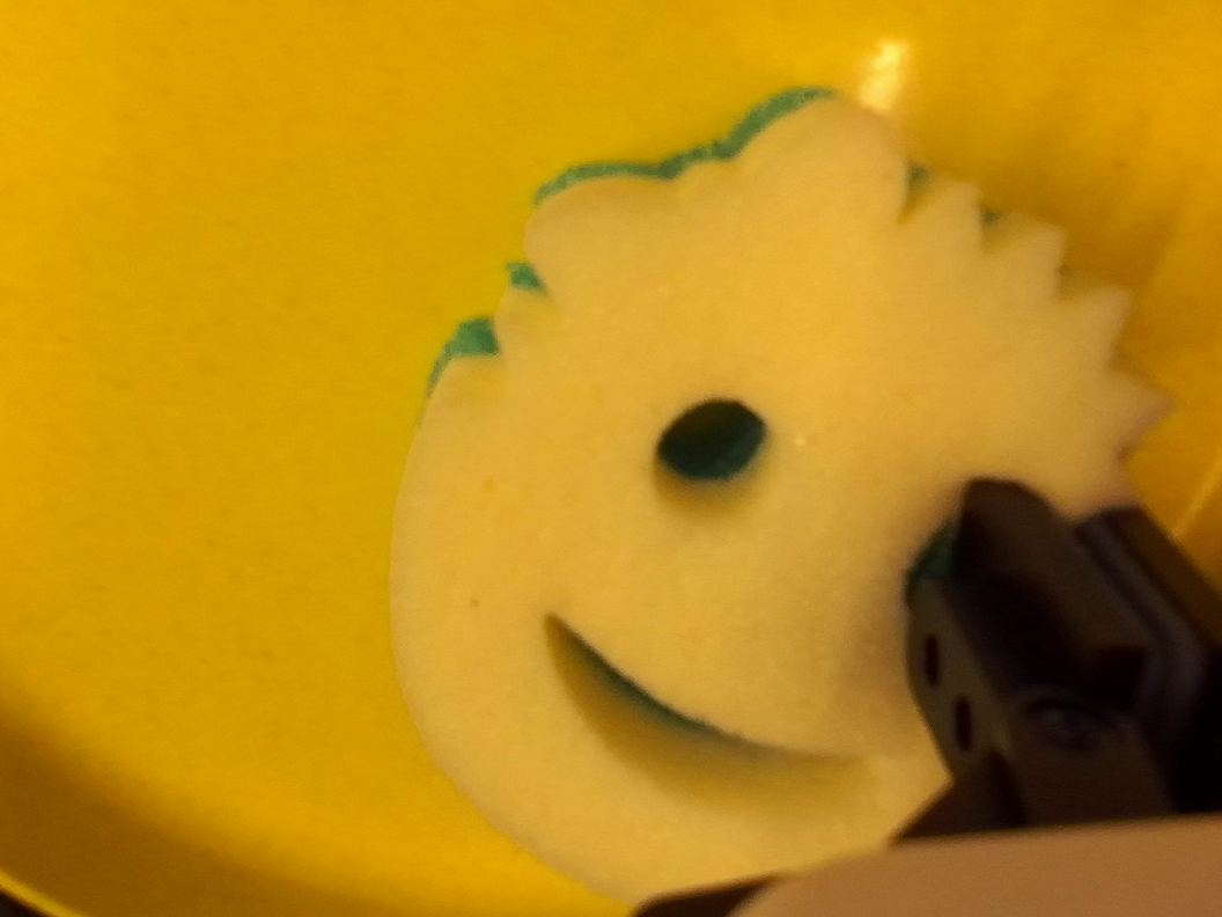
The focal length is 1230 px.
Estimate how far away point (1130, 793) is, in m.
0.102
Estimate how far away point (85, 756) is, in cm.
20.0
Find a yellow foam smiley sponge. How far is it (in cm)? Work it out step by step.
Pixel: (790, 343)
Edges: (514, 837), (943, 178)
Apparent size = √((943 - 514)² + (837 - 178)²) = 786 px
True size ≈ 9.8 cm
Distance from the camera = focal length × true size / apparent size = 1230 × 9.8 / 786 = 15.3 cm
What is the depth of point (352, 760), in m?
0.206
